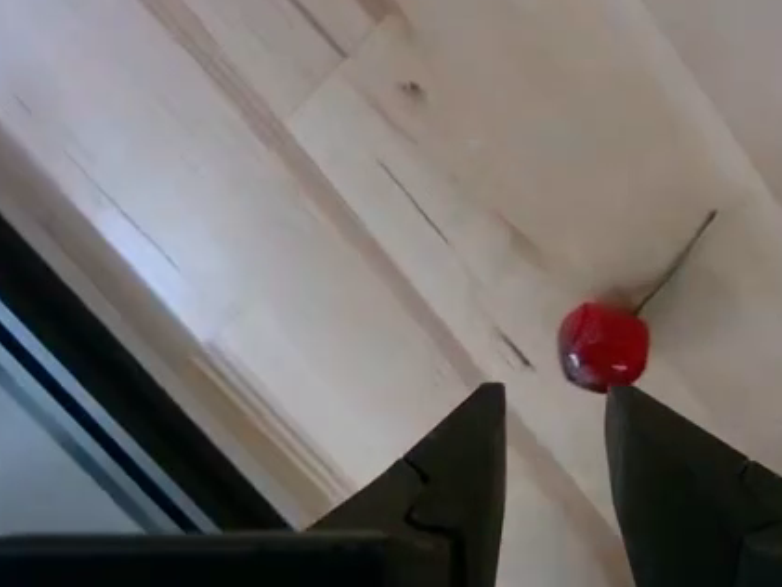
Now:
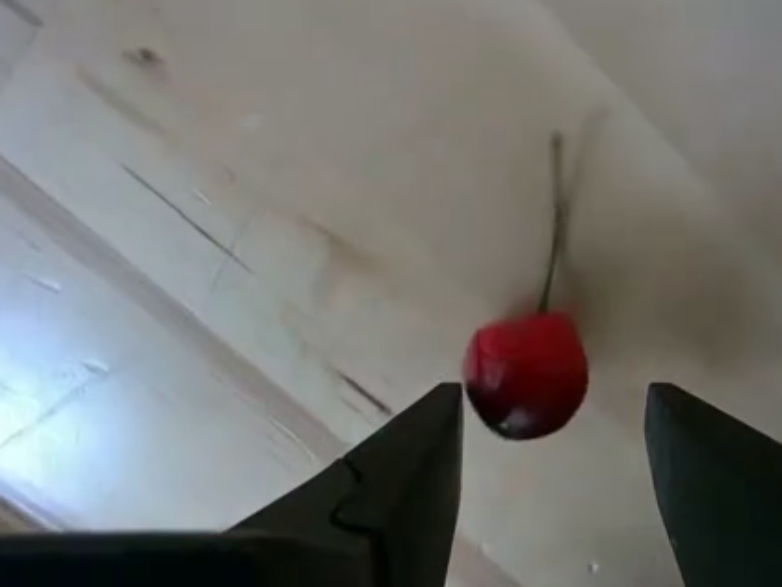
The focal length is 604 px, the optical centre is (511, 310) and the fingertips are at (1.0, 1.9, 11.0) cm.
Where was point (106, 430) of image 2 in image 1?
[322, 351]
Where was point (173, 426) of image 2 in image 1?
[370, 356]
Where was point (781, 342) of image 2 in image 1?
out of view
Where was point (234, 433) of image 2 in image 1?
[413, 366]
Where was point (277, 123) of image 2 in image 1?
[493, 144]
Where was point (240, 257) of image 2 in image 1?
[447, 237]
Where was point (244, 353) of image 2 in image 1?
[435, 309]
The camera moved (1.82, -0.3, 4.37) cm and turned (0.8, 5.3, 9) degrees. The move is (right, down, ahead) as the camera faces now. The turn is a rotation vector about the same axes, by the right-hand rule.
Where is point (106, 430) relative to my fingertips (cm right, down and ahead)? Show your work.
Match in image 1: (322, 351)
Lens distortion: small
Without the rotation = (322, 351) rotated by (-0.8, -5.3, -9) degrees = (268, 396)
Disparity in x = 268 − 106 = 162 px
Pixels from centre = 268 − 511 = -243 px
Depth = (focal length × move right − pixels from centre × move ahead) / disparity = (604 × 1.82 − (-243) × 4.37) / 162 = (1099.28 − (-1061.91)) / 162 = 2161.19 / 162 = 13.3 cm
Right of the camera = (x − centre x) × depth / focal length = (106 − 511) × 13.3 / 604 = -8.9 cm
Down from the camera = (y − centre y) × depth / focal length = (430 − 310) × 13.3 / 604 = 2.6 cm
Offset = (right, down, depth) − fingertips = (-8.9, 2.6, 13.3) − (1.0, 1.9, 11.0) = (-9.9, 0.7, 2.3) cm
Is that point where the fingertips would close? no
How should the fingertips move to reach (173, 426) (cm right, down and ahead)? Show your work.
Match in image 1: (370, 356)
Lens distortion: small
Without the rotation = (370, 356) rotated by (-0.8, -5.3, -9) degrees = (320, 392)
Disparity in x = 320 − 173 = 147 px
Pixels from centre = 320 − 511 = -191 px
Depth = (focal length × move right − pixels from centre × move ahead) / disparity = (604 × 1.82 − (-191) × 4.37) / 147 = (1099.28 − (-834.67)) / 147 = 1933.95 / 147 = 13.2 cm
Right of the camera = (x − centre x) × depth / focal length = (173 − 511) × 13.2 / 604 = -7.4 cm
Down from the camera = (y − centre y) × depth / focal length = (426 − 310) × 13.2 / 604 = 2.5 cm
Offset = (right, down, depth) − fingertips = (-7.4, 2.5, 13.2) − (1.0, 1.9, 11.0) = (-8.4, 0.6, 2.2) cm
Is that point where the fingertips would close? no
